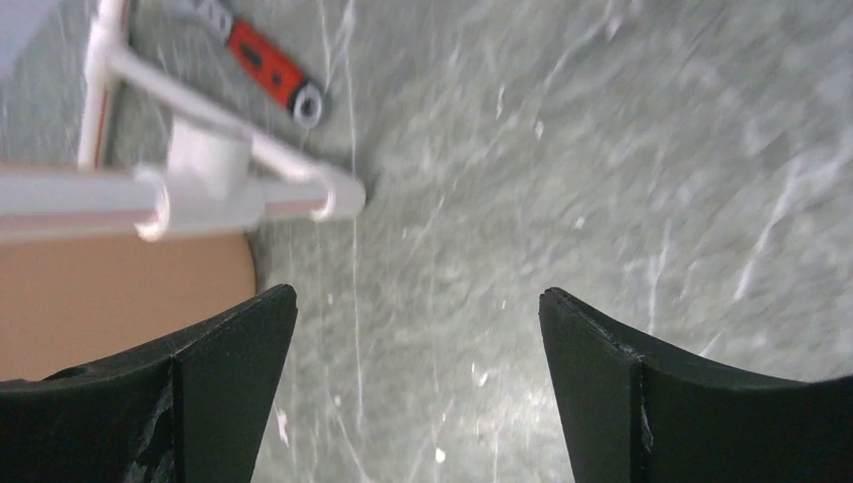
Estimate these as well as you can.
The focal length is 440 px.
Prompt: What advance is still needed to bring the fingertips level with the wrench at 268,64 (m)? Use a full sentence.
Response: To be level with the wrench at 268,64, the gripper must still advance 0.277 meters.

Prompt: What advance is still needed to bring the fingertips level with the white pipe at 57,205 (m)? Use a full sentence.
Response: To be level with the white pipe at 57,205, the gripper must still advance 0.036 meters.

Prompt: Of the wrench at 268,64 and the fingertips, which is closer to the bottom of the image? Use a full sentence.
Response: The fingertips are closer to the bottom edge than the wrench at 268,64.

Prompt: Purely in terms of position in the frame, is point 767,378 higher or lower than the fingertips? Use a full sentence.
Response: Point 767,378 is lower in the frame.

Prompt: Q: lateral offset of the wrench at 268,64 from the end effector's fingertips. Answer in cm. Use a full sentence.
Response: To be in line with the wrench at 268,64, the fingertips should slide 14.0 centimeters to the left.

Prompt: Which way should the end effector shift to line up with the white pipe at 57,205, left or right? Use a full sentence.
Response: In the photo, the white pipe at 57,205 is found to the left of the gripper.

